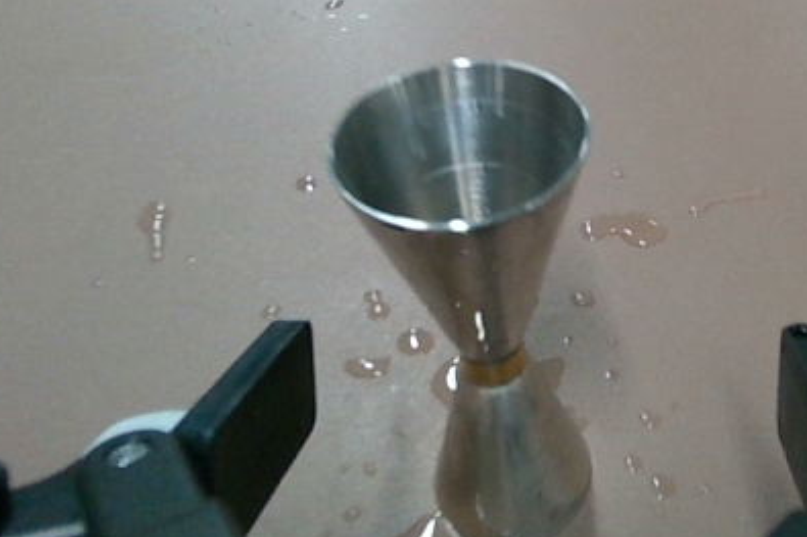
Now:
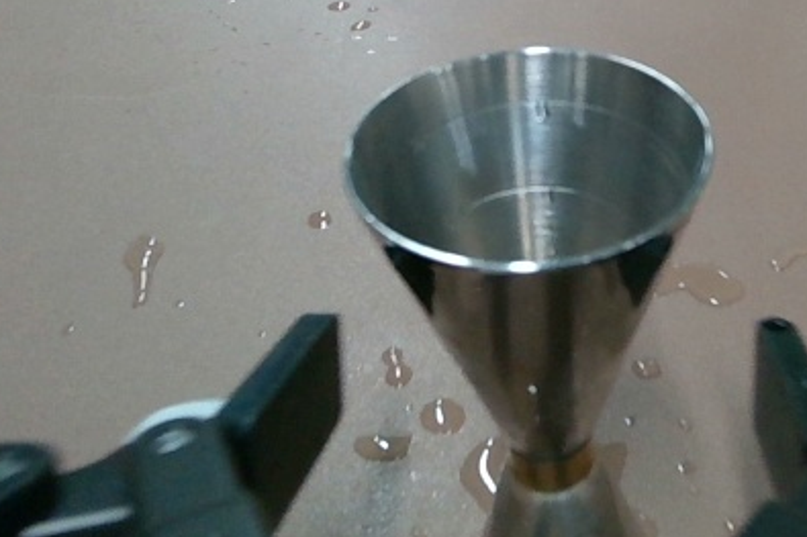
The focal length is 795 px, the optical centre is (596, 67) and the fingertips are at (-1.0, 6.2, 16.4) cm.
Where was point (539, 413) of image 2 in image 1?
[482, 330]
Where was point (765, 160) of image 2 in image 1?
[691, 120]
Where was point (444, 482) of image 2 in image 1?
[418, 392]
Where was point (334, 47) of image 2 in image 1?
[310, 26]
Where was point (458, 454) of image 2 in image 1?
[429, 370]
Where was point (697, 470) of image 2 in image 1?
[620, 376]
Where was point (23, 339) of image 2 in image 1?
[60, 293]
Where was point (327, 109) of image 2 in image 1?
[308, 84]
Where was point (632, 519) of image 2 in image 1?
[565, 414]
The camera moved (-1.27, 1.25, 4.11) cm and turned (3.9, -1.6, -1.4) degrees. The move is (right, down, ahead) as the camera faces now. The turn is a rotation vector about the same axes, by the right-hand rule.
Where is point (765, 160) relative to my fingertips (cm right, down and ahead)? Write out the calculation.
In image 1: (691, 120)
Lens distortion: small
With the camera's turn undone = (691, 120) rotated by (-3.9, 1.6, 1.4) degrees = (712, 178)
Disparity in x = 712 − 765 = -53 px
Pixels from centre = 712 − 596 = 116 px
Depth = (focal length × move right − pixels from centre × move ahead) / disparity = (795 × (-1.27) − 116 × 4.11) / (-53) = (-1009.65 − 476.76) / (-53) = -1486.41 / (-53) = 28.0 cm
Right of the camera = (x − centre x) × depth / focal length = (765 − 596) × 28.0 / 795 = 6.0 cm
Down from the camera = (y − centre y) × depth / focal length = (160 − 67) × 28.0 / 795 = 3.3 cm
Offset = (right, down, depth) − fingertips = (6.0, 3.3, 28.0) − (-1.0, 6.2, 16.4) = (7.0, -2.9, 11.6) cm
Would closing now pinch that exact spot? no
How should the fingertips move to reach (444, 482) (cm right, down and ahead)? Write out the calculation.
In image 1: (418, 392)
Lens distortion: small
With the camera's turn undone = (418, 392) rotated by (-3.9, 1.6, 1.4) degrees = (427, 450)
Disparity in y = 450 − 482 = -32 px
Pixels from centre = 450 − 67 = 383 px
Depth = (focal length × move down − pixels from centre × move ahead) / disparity = (795 × 1.25 − 383 × 4.11) / (-32) = (993.75 − 1574.13) / (-32) = -580.38 / (-32) = 18.1 cm
Right of the camera = (x − centre x) × depth / focal length = (444 − 596) × 18.1 / 795 = -3.5 cm
Down from the camera = (y − centre y) × depth / focal length = (482 − 67) × 18.1 / 795 = 9.4 cm
Offset = (right, down, depth) − fingertips = (-3.5, 9.4, 18.1) − (-1.0, 6.2, 16.4) = (-2.5, 3.2, 1.7) cm
Would closing now pinch that exact spot? no
